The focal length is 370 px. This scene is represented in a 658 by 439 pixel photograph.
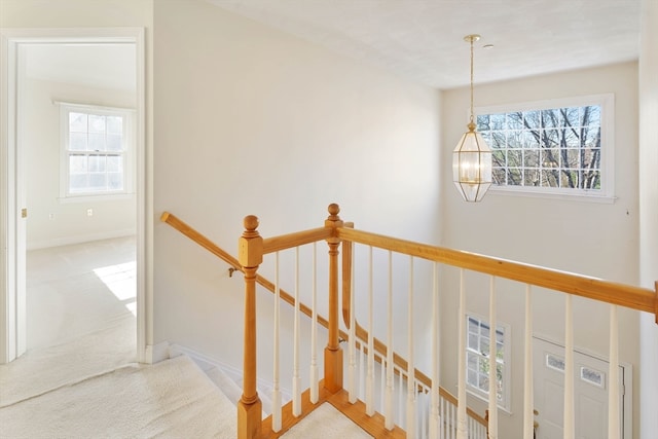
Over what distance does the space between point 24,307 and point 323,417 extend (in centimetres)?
226

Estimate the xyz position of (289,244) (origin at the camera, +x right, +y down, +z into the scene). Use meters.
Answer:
(-0.19, 0.12, 1.76)

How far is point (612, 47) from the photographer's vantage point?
351cm

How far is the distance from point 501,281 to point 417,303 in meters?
1.17

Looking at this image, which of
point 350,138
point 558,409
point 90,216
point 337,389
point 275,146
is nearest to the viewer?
point 337,389

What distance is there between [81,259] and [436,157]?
5119 mm

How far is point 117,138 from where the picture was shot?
645 cm

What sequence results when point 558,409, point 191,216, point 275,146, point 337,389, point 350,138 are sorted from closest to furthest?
point 337,389 < point 191,216 < point 275,146 < point 350,138 < point 558,409

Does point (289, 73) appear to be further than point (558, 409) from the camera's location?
No

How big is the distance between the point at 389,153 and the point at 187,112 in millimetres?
2611

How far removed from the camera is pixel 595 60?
155 inches

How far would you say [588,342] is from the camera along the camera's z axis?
4.42 meters

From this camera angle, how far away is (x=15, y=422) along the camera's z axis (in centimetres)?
190

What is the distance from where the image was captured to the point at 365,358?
11.9 ft

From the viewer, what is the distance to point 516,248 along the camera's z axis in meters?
5.00

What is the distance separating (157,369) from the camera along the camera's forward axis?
2377mm

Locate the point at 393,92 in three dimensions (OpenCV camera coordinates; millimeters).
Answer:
(774, -1537, 4508)

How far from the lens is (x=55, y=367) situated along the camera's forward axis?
2.40 m

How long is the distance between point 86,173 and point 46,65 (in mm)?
1875

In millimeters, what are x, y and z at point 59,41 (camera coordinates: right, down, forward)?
(-1742, -1148, 2414)

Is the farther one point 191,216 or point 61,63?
point 61,63

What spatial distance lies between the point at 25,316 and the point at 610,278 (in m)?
5.65

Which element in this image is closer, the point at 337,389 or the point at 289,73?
the point at 337,389
